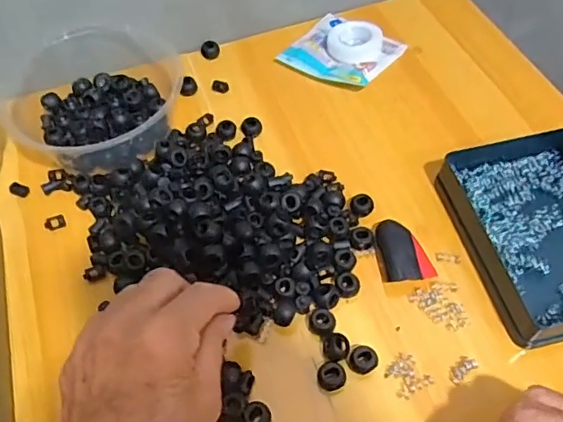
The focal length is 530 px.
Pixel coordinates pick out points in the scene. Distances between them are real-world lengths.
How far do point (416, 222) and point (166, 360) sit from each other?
23.4cm

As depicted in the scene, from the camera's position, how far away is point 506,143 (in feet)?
1.403

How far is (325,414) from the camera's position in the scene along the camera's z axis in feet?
1.079

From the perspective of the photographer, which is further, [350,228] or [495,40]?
[495,40]

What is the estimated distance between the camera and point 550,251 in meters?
0.379

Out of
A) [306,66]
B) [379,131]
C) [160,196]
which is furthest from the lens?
[306,66]

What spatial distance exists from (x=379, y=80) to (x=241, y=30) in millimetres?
148

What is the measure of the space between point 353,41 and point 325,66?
0.042m

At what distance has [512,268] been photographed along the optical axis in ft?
1.226

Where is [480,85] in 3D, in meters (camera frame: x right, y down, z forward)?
(0.182, -0.115, 0.485)

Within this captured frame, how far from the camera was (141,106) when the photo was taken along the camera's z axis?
1.519 ft

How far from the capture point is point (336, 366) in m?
0.333

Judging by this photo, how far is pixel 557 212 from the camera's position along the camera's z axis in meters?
0.398

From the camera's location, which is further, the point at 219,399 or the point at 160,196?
the point at 160,196

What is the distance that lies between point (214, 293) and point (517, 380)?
19.7 cm

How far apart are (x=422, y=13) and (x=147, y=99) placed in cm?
29.1

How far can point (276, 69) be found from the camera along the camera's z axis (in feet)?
1.657

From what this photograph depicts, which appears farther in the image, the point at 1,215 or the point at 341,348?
the point at 1,215

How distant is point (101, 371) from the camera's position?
246mm

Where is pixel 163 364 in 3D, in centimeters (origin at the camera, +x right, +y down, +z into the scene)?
(-5.4, 7.0, 24.4)

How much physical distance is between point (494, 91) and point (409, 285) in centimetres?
21.8

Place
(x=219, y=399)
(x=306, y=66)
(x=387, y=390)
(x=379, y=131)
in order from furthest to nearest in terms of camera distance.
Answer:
1. (x=306, y=66)
2. (x=379, y=131)
3. (x=387, y=390)
4. (x=219, y=399)

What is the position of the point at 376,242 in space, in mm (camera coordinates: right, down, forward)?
(69, 23, 389)
